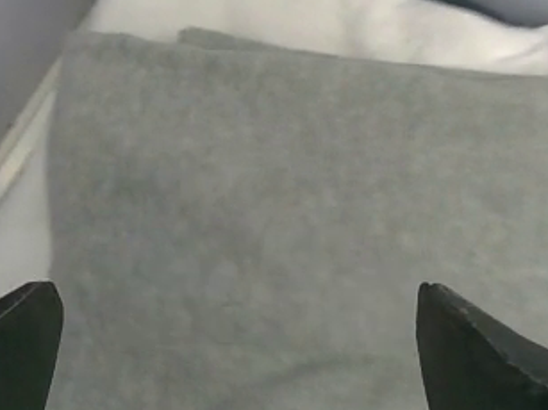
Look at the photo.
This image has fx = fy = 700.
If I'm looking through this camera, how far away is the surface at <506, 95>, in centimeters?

The camera is 29.5 centimeters from the surface at <506, 95>.

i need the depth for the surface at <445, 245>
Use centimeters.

Looks like 29.2 centimeters.

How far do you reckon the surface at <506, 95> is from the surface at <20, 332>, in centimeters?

I get 23.4 centimeters.

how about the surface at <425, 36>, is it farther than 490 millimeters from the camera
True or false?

False.

